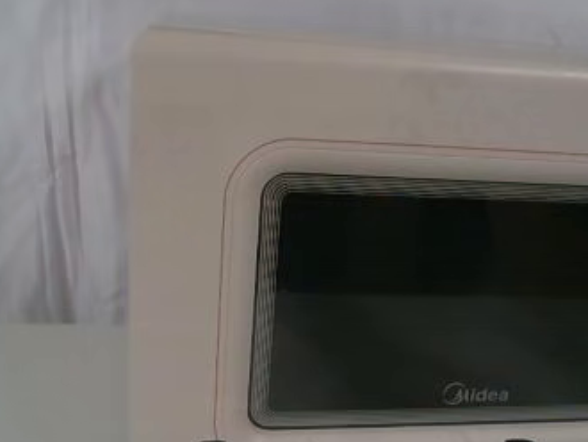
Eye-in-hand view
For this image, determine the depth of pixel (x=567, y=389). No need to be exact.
36 cm
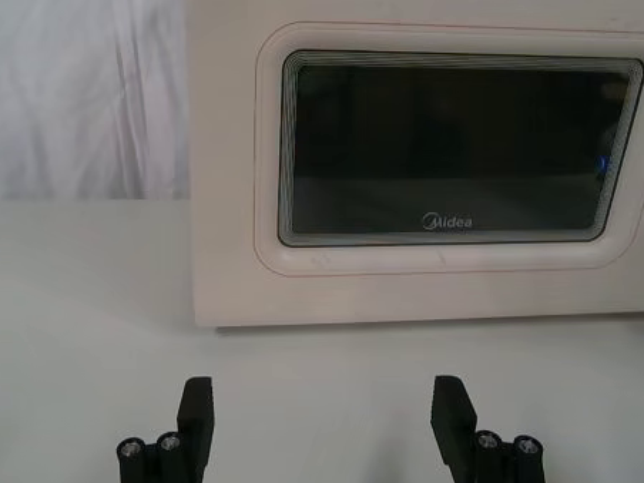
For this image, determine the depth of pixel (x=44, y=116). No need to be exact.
64 cm
